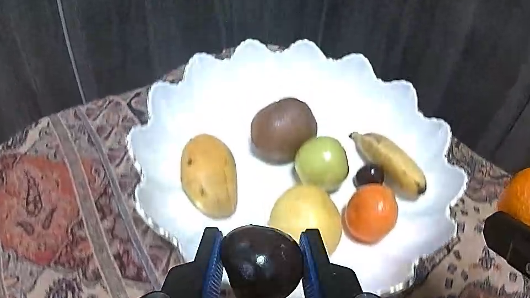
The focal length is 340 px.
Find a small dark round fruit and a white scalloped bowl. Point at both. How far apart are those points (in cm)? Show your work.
Small dark round fruit: at (260, 259), depth ≈ 10.2 cm
White scalloped bowl: at (220, 95), depth ≈ 34.4 cm
Difference across the image ≈ 10.1 cm
Depth difference = 34.4 - 10.2 = 24.2 cm
Straight-line distance = √(difference across the image² + depth difference²) = √(10.1² + 24.2²) = 26.2 cm
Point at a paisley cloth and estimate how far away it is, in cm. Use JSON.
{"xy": [43, 234], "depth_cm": 25.0}
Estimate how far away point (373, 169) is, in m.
0.298
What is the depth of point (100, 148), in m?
0.326
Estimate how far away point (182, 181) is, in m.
0.271
